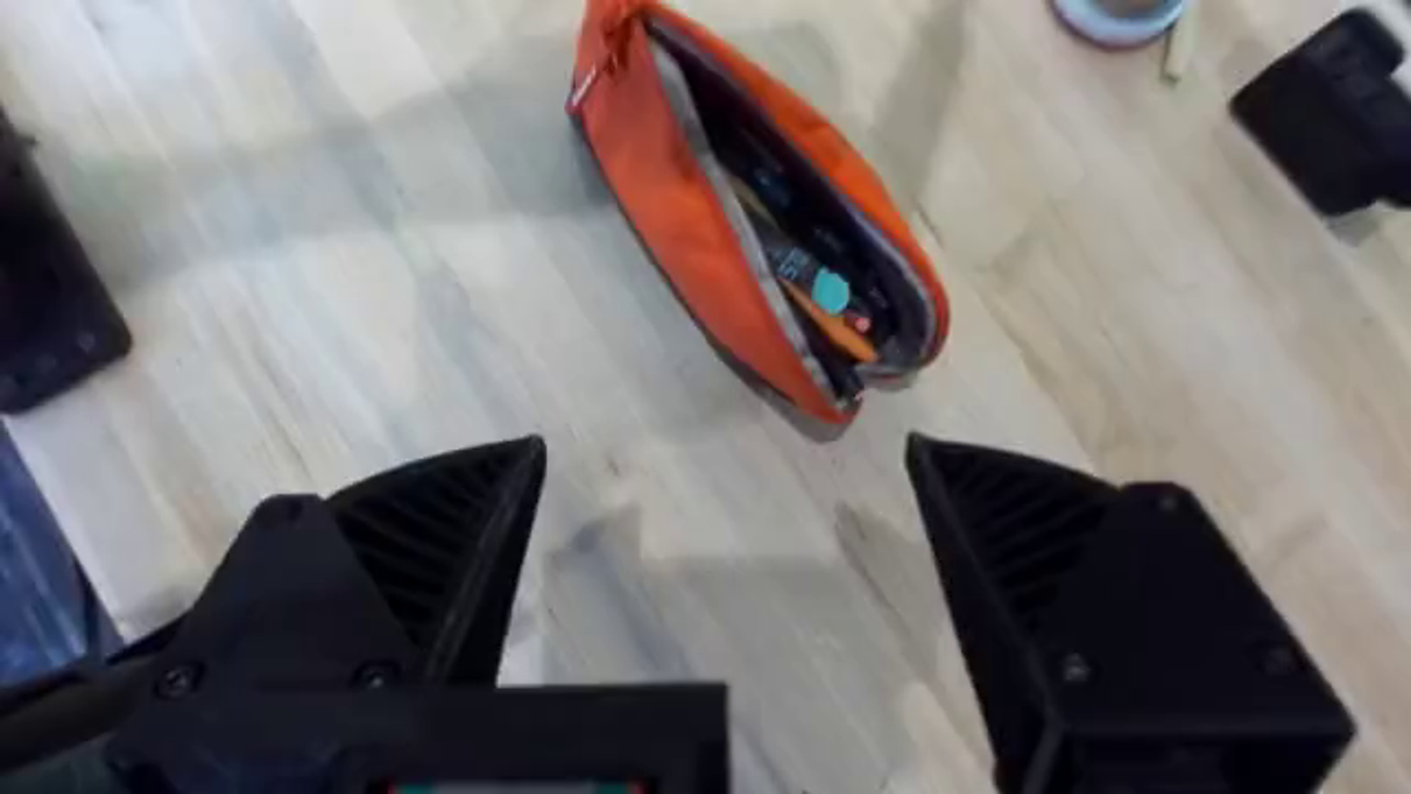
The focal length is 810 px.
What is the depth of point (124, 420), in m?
0.40
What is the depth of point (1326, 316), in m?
0.44
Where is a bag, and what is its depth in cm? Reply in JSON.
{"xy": [781, 208], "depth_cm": 39.3}
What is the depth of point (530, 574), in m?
0.40
